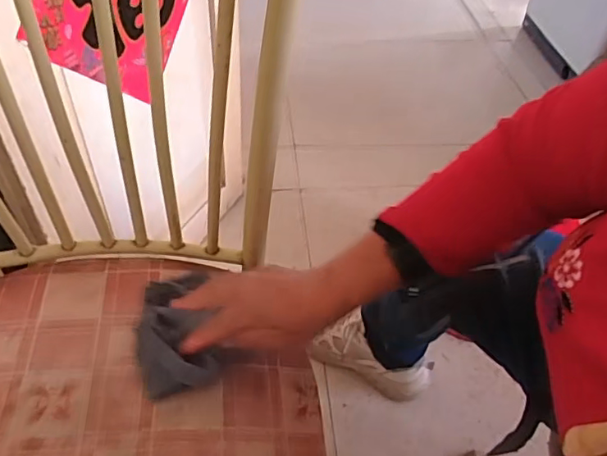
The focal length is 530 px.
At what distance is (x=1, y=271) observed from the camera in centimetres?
55.3

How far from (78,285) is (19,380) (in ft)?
0.354

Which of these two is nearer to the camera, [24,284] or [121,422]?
[121,422]

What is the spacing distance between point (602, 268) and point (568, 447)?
0.333 ft

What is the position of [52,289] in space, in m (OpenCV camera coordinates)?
(-0.245, 0.060, 0.521)

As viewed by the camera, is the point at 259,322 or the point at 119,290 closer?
the point at 259,322

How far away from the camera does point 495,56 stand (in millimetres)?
1877

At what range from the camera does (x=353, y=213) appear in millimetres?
1239

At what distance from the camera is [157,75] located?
1.496 ft

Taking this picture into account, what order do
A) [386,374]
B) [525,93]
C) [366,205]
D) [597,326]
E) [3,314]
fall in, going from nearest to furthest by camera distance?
1. [597,326]
2. [3,314]
3. [386,374]
4. [366,205]
5. [525,93]

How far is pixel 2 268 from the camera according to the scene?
556 millimetres

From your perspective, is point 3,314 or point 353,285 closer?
point 353,285

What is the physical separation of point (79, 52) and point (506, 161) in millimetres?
528

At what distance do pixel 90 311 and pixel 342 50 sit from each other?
1.668m

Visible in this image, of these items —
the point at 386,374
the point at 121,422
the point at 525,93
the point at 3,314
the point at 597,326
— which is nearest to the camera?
the point at 597,326

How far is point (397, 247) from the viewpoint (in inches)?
17.48

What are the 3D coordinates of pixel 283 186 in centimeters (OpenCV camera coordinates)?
(-4.8, -9.9, 128.1)

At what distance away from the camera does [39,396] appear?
17.50 inches

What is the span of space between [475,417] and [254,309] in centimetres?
63.3

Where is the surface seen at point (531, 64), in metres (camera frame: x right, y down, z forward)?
(0.803, -0.577, 1.885)

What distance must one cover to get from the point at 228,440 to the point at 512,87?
67.20 inches

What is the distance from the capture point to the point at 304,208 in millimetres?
1245

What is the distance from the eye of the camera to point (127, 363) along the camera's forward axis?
1.542ft
